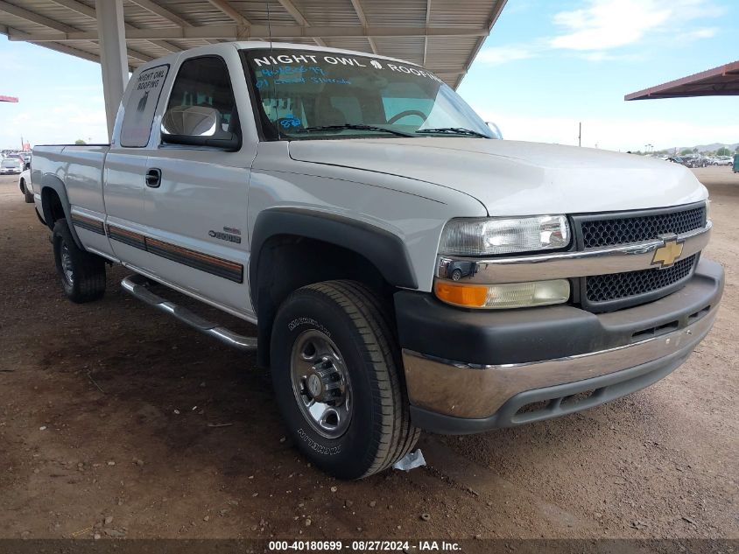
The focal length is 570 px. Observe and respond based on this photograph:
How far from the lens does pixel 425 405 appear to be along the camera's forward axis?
2.11 metres

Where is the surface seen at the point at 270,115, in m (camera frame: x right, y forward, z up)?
(-0.52, 3.01, 0.85)

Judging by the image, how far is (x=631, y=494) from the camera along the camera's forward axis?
251 centimetres

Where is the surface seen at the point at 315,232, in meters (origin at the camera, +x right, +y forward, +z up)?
(-0.23, 2.43, 0.19)

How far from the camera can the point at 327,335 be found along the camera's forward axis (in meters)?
2.42

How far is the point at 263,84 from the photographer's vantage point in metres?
3.10

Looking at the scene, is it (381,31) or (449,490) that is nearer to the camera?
(449,490)

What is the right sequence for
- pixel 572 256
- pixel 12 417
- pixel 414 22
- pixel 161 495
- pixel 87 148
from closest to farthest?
pixel 572 256 → pixel 161 495 → pixel 12 417 → pixel 87 148 → pixel 414 22

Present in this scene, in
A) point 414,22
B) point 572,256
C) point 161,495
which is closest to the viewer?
point 572,256

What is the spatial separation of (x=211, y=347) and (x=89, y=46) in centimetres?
1745

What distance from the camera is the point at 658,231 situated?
7.69 ft

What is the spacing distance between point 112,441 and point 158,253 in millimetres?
1295

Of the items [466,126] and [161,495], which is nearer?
[161,495]

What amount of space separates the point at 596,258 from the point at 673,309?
0.55 m

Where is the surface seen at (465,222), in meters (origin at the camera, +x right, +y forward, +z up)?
(0.33, 1.97, 0.19)

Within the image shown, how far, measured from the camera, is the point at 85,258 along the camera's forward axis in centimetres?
542

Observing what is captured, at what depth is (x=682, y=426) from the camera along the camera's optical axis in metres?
3.12

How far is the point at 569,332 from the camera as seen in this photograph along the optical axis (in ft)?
6.55

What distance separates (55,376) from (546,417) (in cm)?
321

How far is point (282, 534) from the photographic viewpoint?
88.2 inches

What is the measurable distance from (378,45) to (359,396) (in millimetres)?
17150

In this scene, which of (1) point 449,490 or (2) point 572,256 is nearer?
(2) point 572,256

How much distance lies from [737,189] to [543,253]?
2349 centimetres
